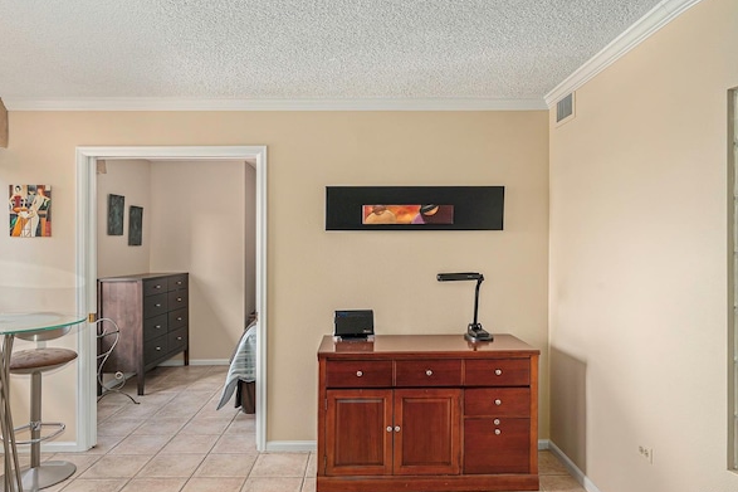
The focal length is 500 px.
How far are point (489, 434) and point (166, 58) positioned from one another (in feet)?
9.45

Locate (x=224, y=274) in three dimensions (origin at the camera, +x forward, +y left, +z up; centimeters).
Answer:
(625, 180, -36)

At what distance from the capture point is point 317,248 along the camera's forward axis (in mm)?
3638

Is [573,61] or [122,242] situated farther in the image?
[122,242]

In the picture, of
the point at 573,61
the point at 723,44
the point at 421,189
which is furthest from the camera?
the point at 421,189

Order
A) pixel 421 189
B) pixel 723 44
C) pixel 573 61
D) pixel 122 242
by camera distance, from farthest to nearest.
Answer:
pixel 122 242 > pixel 421 189 > pixel 573 61 > pixel 723 44

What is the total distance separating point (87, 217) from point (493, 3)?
10.2ft

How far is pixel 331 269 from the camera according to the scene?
3640mm

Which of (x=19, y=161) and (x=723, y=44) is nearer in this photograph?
(x=723, y=44)

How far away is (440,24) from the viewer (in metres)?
2.35

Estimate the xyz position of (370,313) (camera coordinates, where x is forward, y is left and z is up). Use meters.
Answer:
(3.46, -0.01, -0.47)

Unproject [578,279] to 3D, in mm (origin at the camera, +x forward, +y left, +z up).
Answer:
(3153, -1338, -216)

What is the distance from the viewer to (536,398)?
301 cm

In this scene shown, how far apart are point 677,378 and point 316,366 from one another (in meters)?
2.31

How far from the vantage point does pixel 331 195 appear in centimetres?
359

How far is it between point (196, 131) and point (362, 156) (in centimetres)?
122

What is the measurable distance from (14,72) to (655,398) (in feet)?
13.1

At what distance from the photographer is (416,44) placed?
2.60 meters

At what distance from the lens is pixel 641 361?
245cm

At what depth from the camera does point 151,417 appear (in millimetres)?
4358

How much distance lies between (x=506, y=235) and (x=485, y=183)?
414mm

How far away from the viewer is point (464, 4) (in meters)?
2.14

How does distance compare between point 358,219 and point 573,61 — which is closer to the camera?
point 573,61
